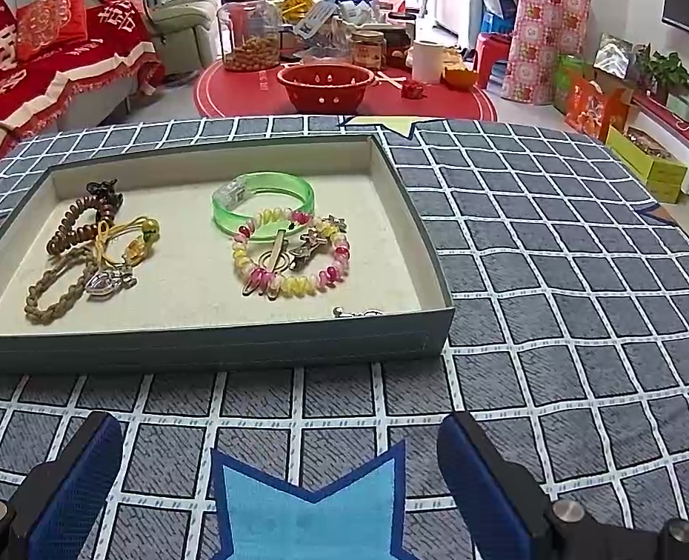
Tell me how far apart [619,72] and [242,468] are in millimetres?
2702

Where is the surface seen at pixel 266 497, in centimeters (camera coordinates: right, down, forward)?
(-3.1, 9.1, 17.3)

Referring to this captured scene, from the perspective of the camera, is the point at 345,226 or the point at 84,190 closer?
the point at 345,226

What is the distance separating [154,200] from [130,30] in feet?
6.45

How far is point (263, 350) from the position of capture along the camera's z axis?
21.3 cm

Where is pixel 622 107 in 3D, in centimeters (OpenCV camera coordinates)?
(138.4, -83.2, 180.9)

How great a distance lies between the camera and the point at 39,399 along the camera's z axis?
19.7 cm

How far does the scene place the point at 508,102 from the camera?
2.33 meters

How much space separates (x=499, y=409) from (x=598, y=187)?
310 millimetres

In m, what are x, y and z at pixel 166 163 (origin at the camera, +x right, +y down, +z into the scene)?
(-0.147, -0.100, 0.354)

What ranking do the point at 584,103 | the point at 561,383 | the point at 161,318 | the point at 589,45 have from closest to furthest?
the point at 561,383
the point at 161,318
the point at 584,103
the point at 589,45

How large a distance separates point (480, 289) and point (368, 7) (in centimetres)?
122.3

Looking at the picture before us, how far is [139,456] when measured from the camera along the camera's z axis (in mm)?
181

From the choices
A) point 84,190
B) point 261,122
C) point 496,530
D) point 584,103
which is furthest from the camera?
point 584,103

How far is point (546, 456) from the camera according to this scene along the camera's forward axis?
191 millimetres

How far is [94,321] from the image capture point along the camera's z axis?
0.24 m

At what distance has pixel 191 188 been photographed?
35.6cm

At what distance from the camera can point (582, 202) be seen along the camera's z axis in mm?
377

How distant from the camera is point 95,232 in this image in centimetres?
29.2

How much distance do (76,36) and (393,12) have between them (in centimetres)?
140.2

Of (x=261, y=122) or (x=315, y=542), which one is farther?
(x=261, y=122)

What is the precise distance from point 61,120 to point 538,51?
2325 millimetres
